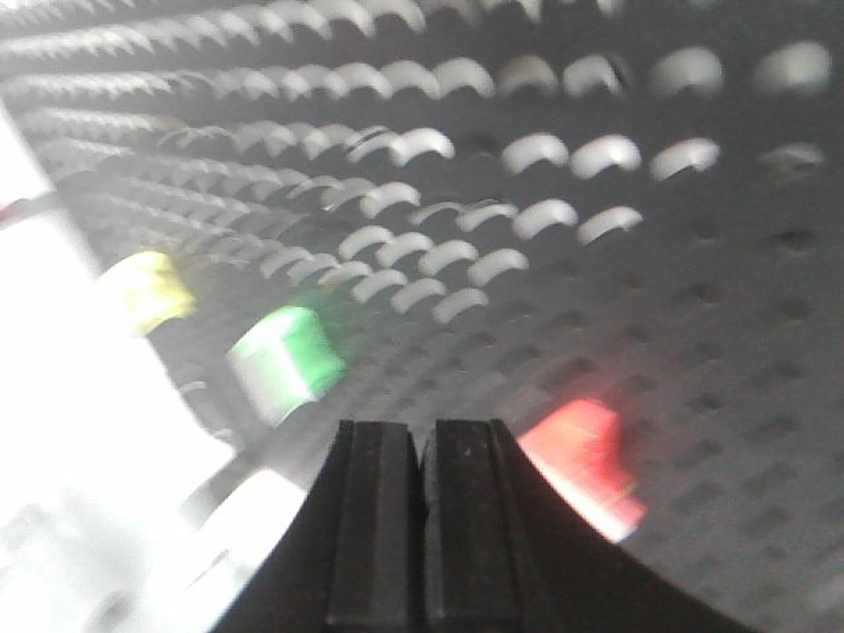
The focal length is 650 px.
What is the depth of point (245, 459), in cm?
41.6
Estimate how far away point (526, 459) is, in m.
0.095
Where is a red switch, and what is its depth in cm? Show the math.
Position in the image: (582, 456)
Endpoints: (553, 413), (641, 516)
Span in the image = sqrt((641 - 553)**2 + (516 - 413)**2) = 135 px
Physical span ~ 4.2 cm
Depth = focal length * physical span / span in the image = 650 * 4.2 / 135 = 20.2 cm
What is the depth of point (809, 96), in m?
0.112
